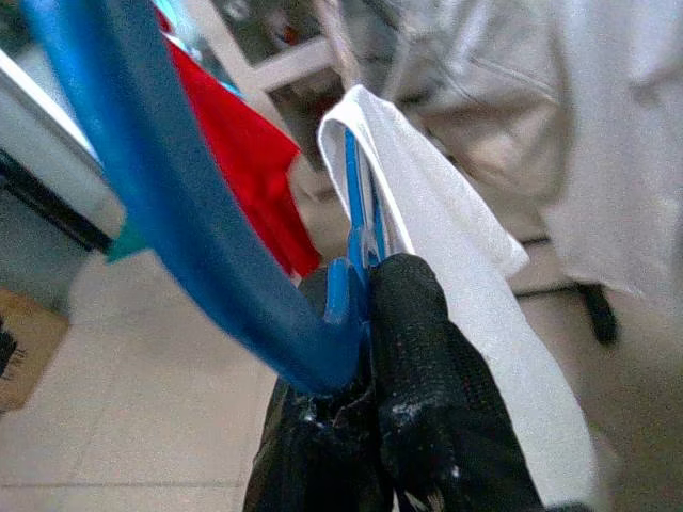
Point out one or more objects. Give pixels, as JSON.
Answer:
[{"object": "blue plastic hanger", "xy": [160, 203]}]

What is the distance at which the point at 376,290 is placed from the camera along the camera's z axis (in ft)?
0.255

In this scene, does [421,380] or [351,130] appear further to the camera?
[351,130]

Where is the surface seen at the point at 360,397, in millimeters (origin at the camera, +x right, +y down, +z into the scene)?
(3, 21, 61)

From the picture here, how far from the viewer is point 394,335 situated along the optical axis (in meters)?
0.065

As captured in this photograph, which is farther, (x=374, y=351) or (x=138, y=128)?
(x=374, y=351)

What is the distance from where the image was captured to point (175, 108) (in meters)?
0.046

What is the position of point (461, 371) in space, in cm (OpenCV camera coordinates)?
(1.7, 1.7, 6.0)

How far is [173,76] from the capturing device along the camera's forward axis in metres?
0.048

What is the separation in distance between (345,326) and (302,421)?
0.046ft

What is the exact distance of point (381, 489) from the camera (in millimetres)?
60

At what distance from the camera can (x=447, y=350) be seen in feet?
0.205

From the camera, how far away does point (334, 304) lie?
0.066 metres

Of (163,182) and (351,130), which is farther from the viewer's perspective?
(351,130)

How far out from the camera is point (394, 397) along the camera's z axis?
58 mm

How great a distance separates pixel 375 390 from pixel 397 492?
0.014m
